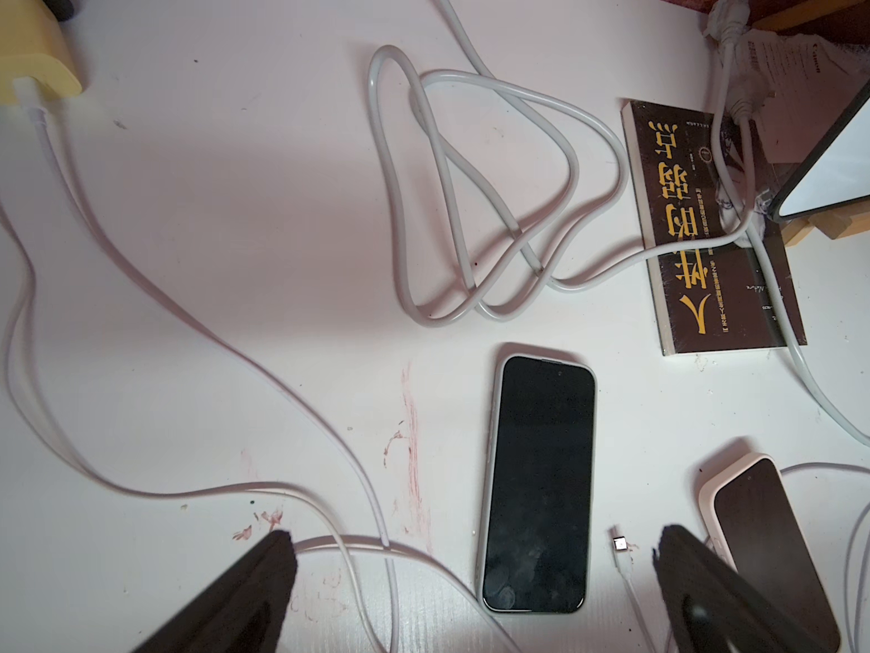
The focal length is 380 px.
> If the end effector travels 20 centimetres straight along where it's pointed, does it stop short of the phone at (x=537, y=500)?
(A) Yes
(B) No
(B)
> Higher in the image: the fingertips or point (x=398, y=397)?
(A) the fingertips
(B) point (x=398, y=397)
(B)
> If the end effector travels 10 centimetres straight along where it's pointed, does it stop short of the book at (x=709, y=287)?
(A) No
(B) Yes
(B)
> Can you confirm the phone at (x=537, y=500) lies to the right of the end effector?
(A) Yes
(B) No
(A)
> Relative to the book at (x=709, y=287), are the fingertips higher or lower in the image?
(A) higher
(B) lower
(B)
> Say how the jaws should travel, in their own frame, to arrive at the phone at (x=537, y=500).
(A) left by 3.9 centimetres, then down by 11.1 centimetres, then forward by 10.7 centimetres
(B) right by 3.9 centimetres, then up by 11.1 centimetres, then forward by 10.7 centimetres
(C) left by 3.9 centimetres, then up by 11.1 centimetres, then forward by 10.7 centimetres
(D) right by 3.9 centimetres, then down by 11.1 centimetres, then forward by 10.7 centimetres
(D)
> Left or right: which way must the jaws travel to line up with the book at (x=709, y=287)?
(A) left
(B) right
(B)
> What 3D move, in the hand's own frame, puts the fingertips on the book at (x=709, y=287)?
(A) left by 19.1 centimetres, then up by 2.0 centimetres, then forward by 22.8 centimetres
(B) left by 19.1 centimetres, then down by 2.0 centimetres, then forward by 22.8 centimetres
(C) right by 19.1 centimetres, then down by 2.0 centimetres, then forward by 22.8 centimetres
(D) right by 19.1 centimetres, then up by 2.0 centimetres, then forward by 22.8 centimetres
(C)
